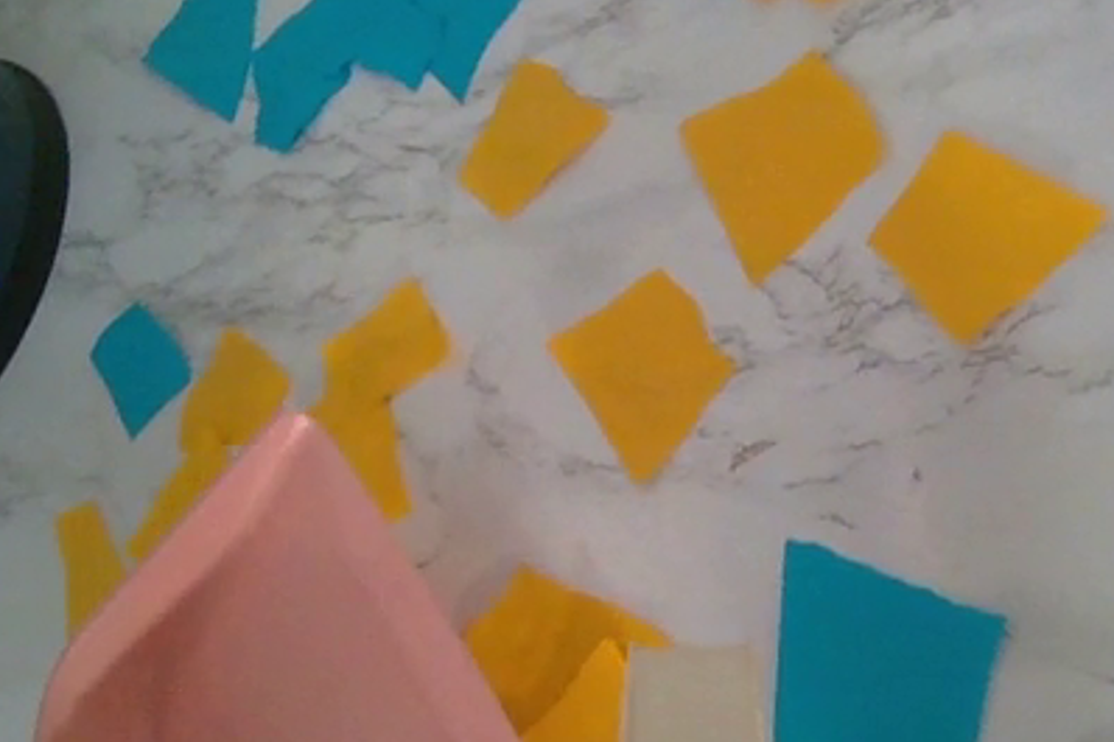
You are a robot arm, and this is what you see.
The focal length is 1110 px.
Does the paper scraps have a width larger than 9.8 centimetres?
no

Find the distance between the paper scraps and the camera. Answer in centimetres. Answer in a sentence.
The paper scraps is at a depth of 33.9 centimetres.

